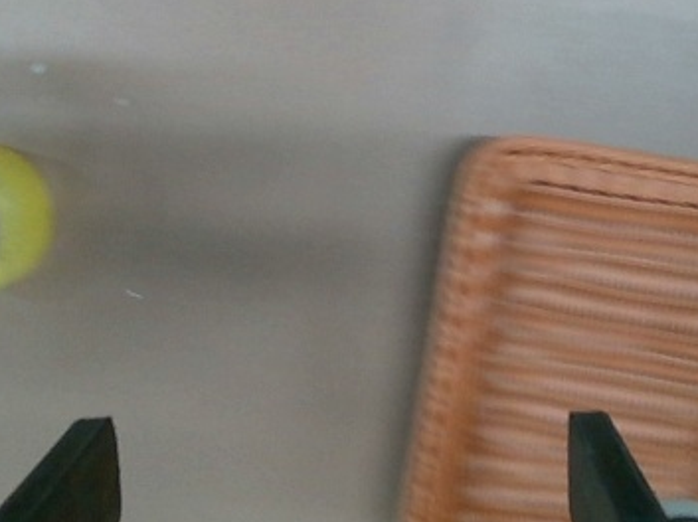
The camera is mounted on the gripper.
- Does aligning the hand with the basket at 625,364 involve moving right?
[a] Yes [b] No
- a
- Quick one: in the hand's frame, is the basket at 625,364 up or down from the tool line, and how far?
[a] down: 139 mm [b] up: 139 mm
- a
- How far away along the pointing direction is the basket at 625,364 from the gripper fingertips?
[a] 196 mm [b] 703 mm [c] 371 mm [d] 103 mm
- c
